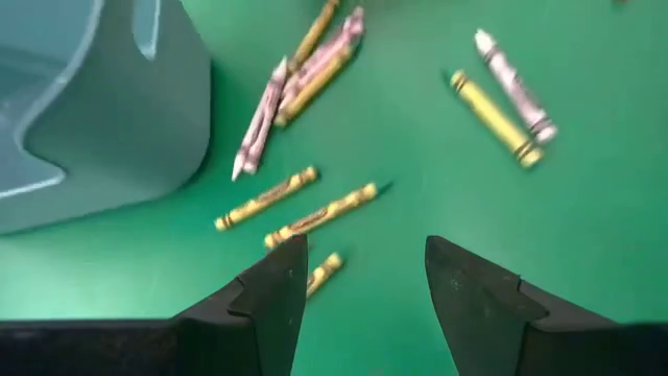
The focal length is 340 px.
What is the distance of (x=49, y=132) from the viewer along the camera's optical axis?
0.496 feet

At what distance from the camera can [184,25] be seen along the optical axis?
0.240 metres

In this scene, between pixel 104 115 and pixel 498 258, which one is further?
pixel 498 258

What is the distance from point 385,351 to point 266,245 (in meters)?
0.098

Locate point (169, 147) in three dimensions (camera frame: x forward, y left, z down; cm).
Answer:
(21.8, 10.8, -2.8)

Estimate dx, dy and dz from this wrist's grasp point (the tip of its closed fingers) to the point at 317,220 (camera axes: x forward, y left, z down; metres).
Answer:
(0.107, 0.022, 0.000)

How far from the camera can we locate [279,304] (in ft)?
0.233

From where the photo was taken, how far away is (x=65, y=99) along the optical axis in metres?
0.146

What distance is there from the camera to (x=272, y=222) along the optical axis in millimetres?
228

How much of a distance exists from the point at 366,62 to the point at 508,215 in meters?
0.148

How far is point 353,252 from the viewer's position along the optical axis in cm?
20.9

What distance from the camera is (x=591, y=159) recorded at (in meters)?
0.193

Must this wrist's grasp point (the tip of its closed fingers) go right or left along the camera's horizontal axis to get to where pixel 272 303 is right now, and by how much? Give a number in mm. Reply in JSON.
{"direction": "left", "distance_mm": 23}

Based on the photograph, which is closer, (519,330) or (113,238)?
(519,330)

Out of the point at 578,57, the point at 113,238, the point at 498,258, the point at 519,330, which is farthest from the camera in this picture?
the point at 113,238

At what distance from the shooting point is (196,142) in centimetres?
24.1

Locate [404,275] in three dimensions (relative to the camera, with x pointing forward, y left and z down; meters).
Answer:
(0.197, -0.039, 0.049)

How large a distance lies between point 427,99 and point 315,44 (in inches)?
4.13

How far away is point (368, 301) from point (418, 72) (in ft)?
0.524

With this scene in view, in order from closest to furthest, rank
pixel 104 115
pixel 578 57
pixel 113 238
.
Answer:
pixel 104 115, pixel 578 57, pixel 113 238

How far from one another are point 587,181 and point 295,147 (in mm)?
181

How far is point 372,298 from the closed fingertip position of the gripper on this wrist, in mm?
98

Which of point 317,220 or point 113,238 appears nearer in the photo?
point 317,220

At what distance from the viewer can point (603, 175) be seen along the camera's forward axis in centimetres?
18.8

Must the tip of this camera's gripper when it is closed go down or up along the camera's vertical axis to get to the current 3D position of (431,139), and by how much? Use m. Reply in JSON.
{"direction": "up", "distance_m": 0.053}

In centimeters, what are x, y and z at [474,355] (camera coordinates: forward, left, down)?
(7.6, -3.1, 3.7)

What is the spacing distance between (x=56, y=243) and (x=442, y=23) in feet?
1.138
